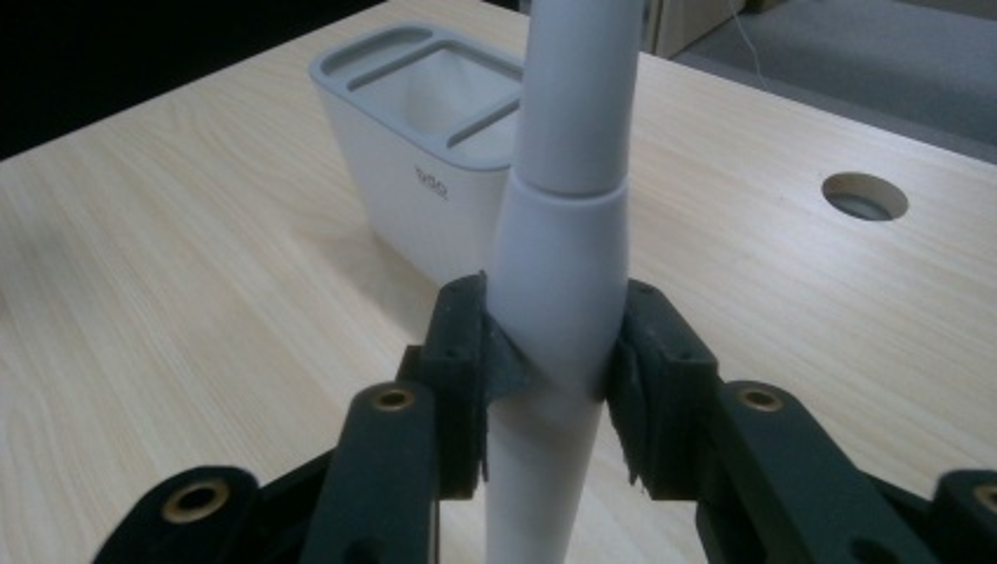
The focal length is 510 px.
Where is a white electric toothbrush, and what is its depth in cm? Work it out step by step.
Position in the image: (558, 257)
Opposite edges: (490, 277), (624, 285)
Span in pixels = √((624 − 490)² + (285 − 277)²) = 134 px
Real span ≈ 2.3 cm
Depth = focal length × real span ÷ span in pixels = 510 × 2.3 ÷ 134 = 8.8 cm
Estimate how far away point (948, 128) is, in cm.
144.3
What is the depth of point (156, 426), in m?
0.26
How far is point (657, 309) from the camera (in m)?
0.09
